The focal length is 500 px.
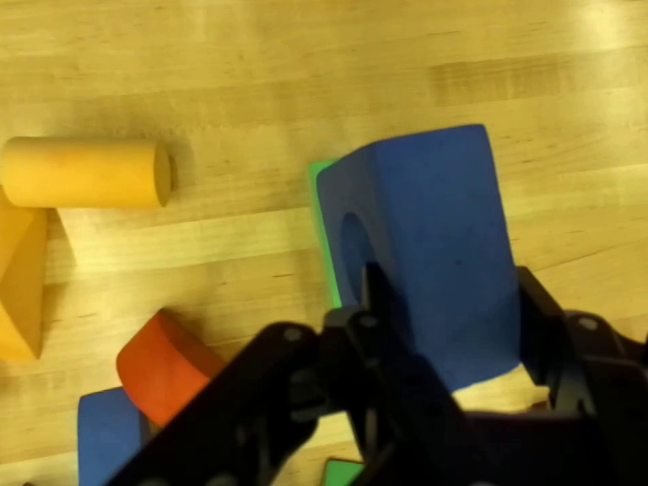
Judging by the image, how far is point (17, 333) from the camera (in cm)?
28.3

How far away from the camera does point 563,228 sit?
12.86 inches

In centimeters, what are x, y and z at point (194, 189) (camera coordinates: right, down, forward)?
(-7.8, -3.3, 30.6)

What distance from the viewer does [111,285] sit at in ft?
1.012

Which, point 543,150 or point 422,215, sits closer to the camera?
point 422,215

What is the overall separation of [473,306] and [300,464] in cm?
23.4

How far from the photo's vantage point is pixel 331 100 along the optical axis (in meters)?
0.307

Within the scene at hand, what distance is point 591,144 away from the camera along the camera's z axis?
0.323 meters

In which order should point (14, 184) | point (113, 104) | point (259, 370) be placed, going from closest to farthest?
point (259, 370) → point (14, 184) → point (113, 104)

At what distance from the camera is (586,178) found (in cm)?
32.5

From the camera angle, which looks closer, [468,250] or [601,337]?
[601,337]

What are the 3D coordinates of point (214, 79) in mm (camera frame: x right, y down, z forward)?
(-65, -98, 301)

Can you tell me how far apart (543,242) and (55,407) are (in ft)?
1.074

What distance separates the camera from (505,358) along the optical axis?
0.144m

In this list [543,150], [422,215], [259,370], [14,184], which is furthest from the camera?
[543,150]

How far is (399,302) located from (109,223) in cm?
22.2

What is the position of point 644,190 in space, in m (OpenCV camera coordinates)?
(0.222, -0.036, 0.329)

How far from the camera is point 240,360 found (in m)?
0.108

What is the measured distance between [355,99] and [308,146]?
0.042 meters

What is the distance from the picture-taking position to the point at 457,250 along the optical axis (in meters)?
0.141

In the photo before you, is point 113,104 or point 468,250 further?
point 113,104

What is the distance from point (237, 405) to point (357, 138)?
0.239 metres
